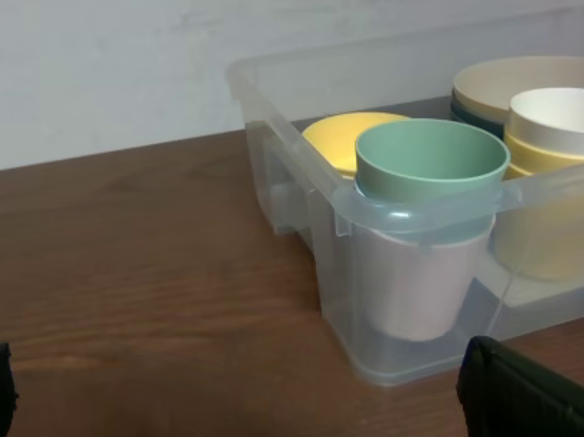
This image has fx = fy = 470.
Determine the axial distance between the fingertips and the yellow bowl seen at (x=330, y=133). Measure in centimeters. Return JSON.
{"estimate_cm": 33.8}
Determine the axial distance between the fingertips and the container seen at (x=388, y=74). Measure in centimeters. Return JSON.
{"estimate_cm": 38.6}
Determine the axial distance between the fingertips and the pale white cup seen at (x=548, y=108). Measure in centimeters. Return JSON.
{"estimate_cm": 23.1}
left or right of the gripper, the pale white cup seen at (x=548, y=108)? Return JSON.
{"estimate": "right"}
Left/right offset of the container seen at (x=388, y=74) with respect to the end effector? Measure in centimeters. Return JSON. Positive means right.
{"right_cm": 15.5}
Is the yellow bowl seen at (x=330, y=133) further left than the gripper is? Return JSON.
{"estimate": false}
